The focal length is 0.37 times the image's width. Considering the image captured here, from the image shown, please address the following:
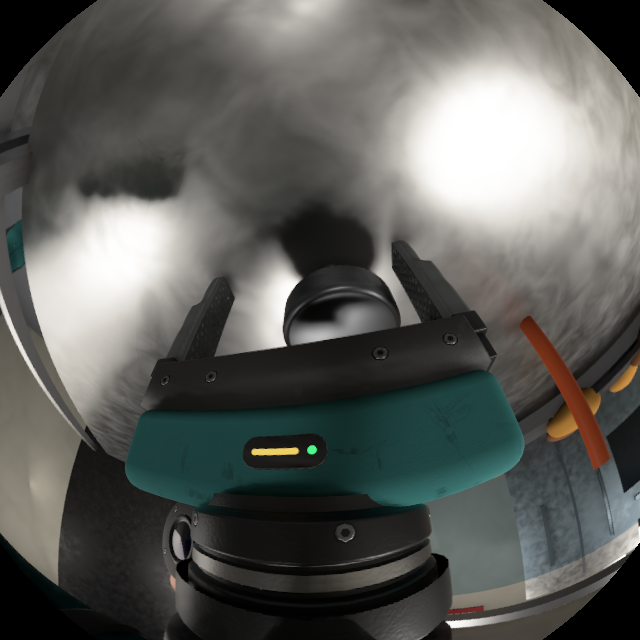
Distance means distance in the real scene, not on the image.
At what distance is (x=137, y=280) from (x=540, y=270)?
0.354 meters

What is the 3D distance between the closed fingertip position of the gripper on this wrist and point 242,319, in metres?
0.067

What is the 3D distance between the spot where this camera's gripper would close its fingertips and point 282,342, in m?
0.073

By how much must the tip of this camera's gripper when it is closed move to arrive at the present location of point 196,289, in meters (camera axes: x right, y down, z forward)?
(-0.083, 0.010, 0.006)

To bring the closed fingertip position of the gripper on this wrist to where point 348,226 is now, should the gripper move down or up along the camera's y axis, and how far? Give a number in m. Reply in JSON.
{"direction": "up", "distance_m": 0.023}

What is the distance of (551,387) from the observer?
36.0 centimetres

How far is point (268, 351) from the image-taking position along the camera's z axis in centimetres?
6.9

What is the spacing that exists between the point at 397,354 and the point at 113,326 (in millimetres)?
259

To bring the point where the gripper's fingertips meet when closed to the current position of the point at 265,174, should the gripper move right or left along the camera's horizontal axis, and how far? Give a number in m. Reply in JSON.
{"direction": "left", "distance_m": 0.021}

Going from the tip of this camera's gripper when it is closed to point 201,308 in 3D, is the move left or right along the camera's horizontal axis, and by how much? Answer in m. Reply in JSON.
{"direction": "left", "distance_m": 0.059}

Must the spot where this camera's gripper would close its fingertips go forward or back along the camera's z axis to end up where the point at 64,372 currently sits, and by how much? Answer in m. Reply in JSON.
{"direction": "forward", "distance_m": 0.093}

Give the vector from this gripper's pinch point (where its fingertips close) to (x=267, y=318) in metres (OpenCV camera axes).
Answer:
(-0.032, 0.031, 0.028)

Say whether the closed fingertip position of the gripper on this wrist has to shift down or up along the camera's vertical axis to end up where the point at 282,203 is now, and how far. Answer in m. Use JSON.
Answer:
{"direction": "up", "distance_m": 0.033}

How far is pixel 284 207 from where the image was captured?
0.122m

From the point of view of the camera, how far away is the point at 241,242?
0.442ft

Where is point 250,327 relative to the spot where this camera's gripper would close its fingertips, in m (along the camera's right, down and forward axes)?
(-0.048, 0.038, 0.034)

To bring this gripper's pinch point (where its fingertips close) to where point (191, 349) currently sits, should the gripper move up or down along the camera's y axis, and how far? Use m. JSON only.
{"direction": "down", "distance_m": 0.047}

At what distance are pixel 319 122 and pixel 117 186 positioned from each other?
13.3 centimetres

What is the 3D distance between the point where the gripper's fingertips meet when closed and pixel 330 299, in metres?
0.051

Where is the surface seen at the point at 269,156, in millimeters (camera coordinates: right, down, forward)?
(-27, -87, 102)
